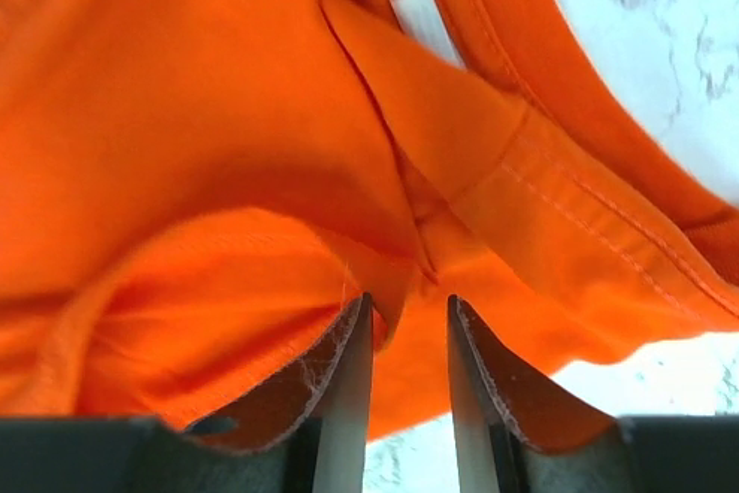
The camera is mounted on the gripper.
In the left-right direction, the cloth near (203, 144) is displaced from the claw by 57 mm left.
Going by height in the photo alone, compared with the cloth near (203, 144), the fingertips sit lower.
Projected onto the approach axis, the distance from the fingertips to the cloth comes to 43 mm.
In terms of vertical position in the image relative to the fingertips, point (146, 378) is further down.
